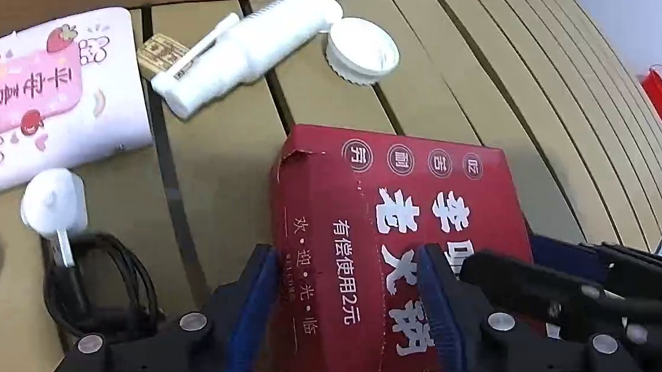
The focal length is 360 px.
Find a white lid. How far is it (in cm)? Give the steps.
Location: (361, 59)
Opposite edges: (330, 29), (389, 73)
Size in the image = √((389 − 330)² + (73 − 29)²) = 74 px
True size ≈ 3.9 cm
Distance from the camera = focal length × true size ÷ size in the image = 360 × 3.9 ÷ 74 = 19.0 cm
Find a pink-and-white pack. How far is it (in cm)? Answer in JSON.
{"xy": [38, 102], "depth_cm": 10.6}
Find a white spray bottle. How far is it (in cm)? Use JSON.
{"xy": [249, 50], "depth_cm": 14.7}
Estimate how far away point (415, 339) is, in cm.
10.3
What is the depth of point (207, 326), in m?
0.071
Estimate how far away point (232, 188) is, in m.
0.141
